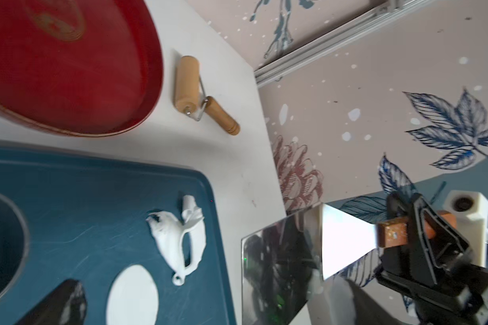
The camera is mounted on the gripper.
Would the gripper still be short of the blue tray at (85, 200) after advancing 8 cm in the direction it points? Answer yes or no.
yes
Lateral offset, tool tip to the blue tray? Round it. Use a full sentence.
The horizontal offset in the image from the tool tip to the blue tray is 12 cm left.
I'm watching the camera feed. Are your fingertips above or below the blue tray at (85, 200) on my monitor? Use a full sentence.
In the image, the fingertips are below the blue tray at (85, 200).
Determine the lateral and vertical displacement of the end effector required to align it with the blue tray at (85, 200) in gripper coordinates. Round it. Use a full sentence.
In gripper coordinates, pointing the fingers straight at the blue tray at (85, 200) calls for a shift of 12 cm left and 8 cm down.
